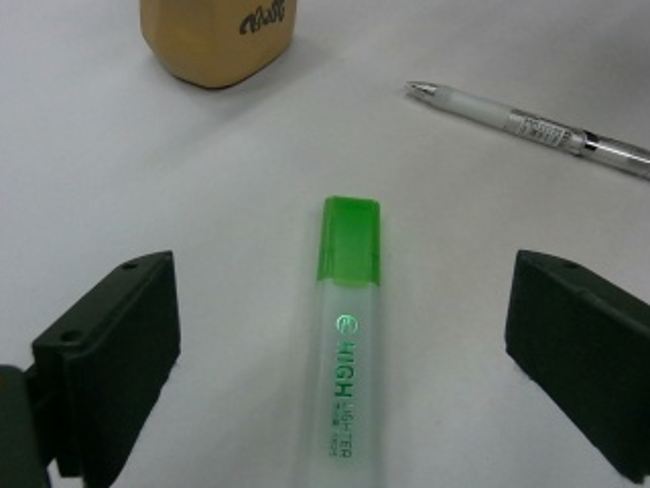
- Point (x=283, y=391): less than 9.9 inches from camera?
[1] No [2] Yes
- [2] Yes
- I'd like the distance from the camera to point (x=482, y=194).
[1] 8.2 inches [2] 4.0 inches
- [1] 8.2 inches
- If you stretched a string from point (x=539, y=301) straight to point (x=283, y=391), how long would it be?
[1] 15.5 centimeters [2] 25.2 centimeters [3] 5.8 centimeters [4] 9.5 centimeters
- [4] 9.5 centimeters
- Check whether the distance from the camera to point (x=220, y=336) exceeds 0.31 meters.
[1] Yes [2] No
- [2] No
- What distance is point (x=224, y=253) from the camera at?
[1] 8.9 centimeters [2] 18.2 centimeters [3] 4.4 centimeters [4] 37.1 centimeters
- [2] 18.2 centimeters
